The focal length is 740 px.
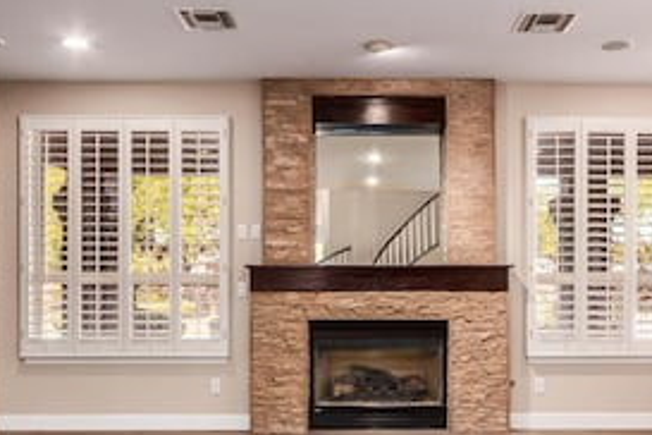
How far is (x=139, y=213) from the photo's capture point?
234 inches

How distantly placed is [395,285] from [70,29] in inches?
112

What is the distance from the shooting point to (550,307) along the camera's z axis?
18.9 ft

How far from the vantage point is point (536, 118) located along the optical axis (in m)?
5.88

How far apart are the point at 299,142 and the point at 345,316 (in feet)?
4.59

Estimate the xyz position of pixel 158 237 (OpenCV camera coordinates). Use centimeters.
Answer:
(-129, 18, 593)

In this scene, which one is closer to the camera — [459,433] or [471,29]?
[471,29]

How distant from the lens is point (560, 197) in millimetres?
5817

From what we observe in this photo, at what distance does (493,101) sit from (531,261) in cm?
129

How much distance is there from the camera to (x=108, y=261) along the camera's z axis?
5.94 metres

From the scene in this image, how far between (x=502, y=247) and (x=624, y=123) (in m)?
1.37

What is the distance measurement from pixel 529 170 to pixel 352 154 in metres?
1.41

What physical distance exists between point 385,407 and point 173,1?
131 inches

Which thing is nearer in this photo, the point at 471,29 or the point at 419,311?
the point at 471,29

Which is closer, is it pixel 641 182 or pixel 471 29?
pixel 471 29

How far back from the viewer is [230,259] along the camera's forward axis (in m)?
5.95

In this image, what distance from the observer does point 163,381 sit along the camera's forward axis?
590cm

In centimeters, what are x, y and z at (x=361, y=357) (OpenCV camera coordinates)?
(30, 114, 594)

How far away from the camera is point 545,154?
5860 millimetres

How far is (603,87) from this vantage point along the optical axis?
5.90 meters

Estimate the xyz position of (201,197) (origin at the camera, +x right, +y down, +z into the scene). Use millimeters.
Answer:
(-962, -143, 5969)
